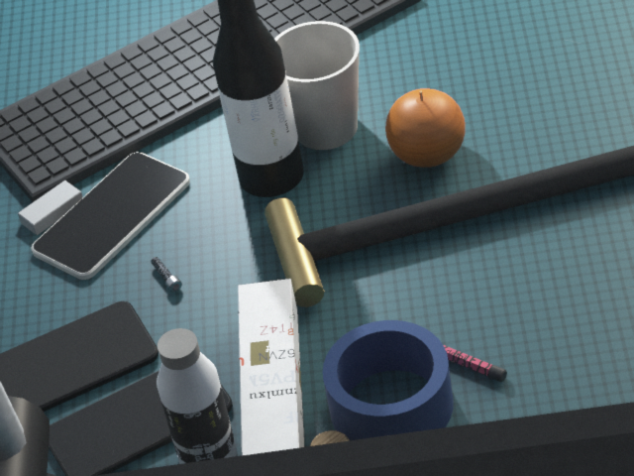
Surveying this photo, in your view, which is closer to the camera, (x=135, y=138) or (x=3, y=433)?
(x=3, y=433)

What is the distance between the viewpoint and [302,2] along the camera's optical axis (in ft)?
6.252

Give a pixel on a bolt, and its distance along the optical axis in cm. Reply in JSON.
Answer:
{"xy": [166, 275], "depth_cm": 167.4}

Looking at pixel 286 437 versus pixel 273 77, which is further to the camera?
pixel 273 77

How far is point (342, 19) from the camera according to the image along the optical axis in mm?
1881

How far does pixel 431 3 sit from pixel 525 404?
20.47 inches

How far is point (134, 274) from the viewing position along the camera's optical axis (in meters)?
1.694

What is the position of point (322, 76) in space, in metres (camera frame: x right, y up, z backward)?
(0.005, 0.148, -1.792)

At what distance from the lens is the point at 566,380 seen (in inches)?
60.84

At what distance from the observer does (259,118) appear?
1.675m

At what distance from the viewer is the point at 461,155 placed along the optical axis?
68.74 inches

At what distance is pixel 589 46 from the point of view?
1.828 metres

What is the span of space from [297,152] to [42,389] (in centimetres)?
31.7

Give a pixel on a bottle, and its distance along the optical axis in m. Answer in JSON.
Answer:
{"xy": [192, 400], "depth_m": 1.459}

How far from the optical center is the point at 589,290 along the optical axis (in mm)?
1610

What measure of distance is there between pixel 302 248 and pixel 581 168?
0.825 ft

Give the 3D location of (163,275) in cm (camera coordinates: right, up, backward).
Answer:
(-13.2, -3.2, -167.6)

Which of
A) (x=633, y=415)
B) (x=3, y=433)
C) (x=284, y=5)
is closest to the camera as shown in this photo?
(x=633, y=415)

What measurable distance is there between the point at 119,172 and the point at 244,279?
0.608ft
